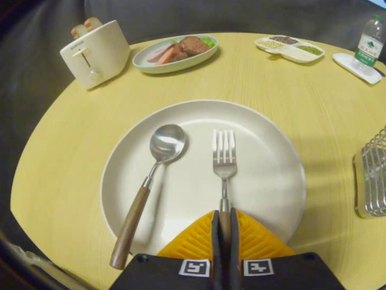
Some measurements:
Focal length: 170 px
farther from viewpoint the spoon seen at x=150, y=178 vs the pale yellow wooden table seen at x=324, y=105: the pale yellow wooden table
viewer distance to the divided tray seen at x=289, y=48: 311 mm
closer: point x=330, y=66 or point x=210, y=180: point x=210, y=180
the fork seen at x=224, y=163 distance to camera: 180 mm
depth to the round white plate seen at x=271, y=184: 159 mm
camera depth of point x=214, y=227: 107 mm
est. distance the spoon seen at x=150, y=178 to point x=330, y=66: 461 mm
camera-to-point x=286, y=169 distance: 155 mm
